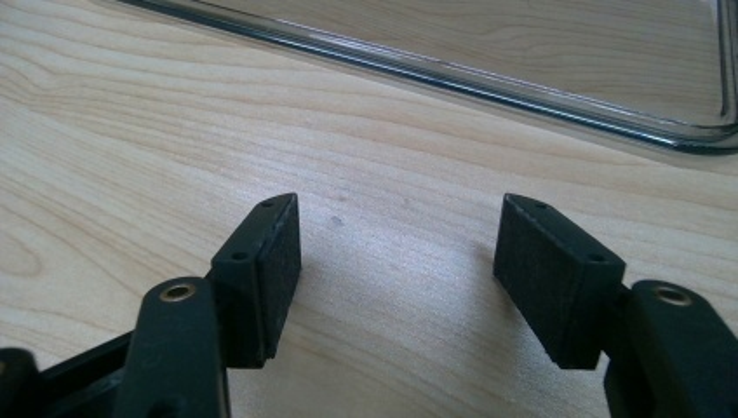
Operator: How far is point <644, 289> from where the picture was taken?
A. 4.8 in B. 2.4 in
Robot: B
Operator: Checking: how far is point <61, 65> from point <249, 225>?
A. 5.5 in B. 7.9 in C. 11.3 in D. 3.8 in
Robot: A
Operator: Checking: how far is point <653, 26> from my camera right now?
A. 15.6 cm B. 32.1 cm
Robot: A
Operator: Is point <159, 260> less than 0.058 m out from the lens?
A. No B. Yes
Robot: A
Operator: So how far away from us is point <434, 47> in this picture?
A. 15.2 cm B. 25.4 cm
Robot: A
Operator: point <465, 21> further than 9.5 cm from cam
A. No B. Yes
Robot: B
